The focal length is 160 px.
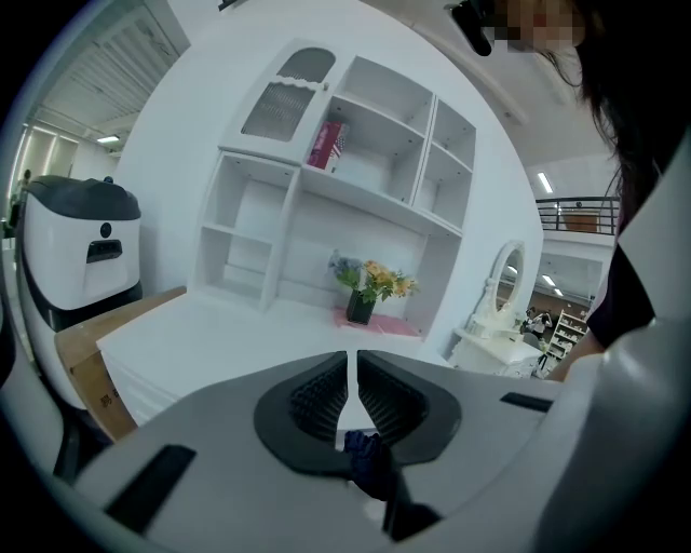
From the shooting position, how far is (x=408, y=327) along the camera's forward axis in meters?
0.784

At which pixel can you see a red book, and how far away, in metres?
(328,144), 0.504 metres

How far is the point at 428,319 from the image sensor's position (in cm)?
71.2

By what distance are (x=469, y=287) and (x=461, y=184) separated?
2.406 feet

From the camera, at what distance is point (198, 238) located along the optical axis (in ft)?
1.339

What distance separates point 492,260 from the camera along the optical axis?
1.039 m

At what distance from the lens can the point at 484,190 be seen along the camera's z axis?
2.924 ft

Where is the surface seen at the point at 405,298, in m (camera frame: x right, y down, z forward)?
(0.323, 0.134, 0.883)

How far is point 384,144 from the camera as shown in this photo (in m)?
0.616

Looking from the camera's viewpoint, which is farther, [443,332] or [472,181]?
[443,332]

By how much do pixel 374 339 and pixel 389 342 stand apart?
67 mm

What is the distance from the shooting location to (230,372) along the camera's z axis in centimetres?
25.1

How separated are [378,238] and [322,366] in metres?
0.749

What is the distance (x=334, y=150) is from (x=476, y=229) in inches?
40.87

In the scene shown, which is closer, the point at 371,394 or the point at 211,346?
the point at 371,394

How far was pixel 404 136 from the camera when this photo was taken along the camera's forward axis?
53.2 cm

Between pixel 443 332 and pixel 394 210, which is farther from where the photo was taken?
pixel 443 332

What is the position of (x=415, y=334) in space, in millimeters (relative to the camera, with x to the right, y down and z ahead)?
(322, 286, 724)
